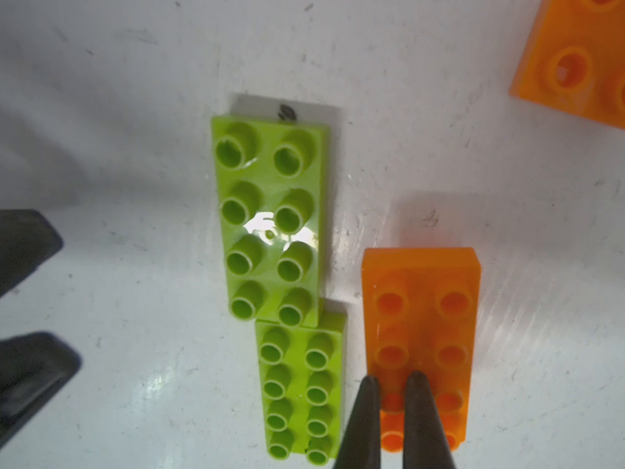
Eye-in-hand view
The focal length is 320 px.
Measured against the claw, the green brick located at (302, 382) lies left.
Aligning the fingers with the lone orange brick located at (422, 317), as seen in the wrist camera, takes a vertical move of 0.023 m up.
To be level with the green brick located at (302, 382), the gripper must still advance 0.014 m.
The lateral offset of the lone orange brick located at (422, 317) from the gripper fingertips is 0.012 m right.
